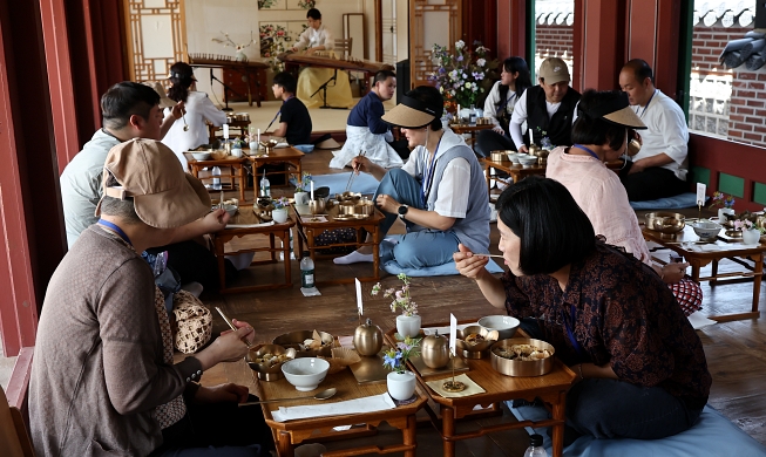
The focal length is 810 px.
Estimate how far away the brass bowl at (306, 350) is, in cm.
265.8
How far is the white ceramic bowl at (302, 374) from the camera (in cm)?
236.3
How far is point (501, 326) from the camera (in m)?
2.707
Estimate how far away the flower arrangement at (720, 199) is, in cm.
444.5
